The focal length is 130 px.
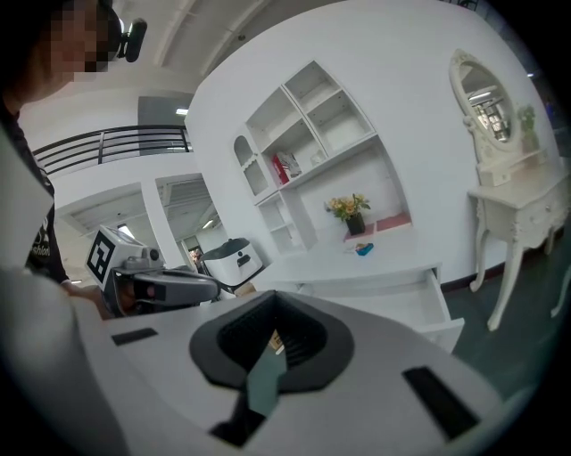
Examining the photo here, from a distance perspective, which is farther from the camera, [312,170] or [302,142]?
[302,142]

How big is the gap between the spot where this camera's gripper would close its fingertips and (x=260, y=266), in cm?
140.8

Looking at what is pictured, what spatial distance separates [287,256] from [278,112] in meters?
1.227

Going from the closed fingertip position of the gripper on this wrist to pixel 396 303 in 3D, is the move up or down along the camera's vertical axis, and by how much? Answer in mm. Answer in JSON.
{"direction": "down", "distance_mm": 225}

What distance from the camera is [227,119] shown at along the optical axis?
1295 millimetres

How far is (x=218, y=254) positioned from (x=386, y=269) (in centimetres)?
128.4

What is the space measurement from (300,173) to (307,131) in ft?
1.073

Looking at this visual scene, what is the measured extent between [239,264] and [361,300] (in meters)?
1.085

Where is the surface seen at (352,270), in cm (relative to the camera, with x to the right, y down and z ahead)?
(30.4, 17.7, 50.4)

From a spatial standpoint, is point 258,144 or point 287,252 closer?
point 258,144

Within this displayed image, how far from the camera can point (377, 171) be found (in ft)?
2.431

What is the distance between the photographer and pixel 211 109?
1.398 meters

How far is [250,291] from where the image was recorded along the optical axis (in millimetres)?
970

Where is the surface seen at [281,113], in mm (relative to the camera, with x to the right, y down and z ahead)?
(17, -985, 951)

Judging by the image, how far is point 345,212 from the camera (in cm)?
70.4

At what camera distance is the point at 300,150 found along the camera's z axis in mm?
1000

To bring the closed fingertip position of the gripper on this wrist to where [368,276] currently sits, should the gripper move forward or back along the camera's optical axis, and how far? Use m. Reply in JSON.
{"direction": "forward", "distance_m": 0.311}

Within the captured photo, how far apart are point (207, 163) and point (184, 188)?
907 millimetres

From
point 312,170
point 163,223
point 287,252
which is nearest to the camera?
point 312,170

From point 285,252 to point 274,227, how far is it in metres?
0.246

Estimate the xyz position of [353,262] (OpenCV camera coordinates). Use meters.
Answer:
(0.337, 0.158, 0.557)

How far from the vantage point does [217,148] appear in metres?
1.561

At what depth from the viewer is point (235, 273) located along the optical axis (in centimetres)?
121.2

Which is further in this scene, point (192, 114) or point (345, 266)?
point (192, 114)

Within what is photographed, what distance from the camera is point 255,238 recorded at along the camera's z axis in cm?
166.4

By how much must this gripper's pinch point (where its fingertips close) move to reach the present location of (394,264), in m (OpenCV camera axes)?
(0.422, 0.081, 0.282)

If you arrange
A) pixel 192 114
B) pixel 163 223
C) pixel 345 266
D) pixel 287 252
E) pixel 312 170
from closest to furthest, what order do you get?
pixel 345 266
pixel 312 170
pixel 287 252
pixel 163 223
pixel 192 114
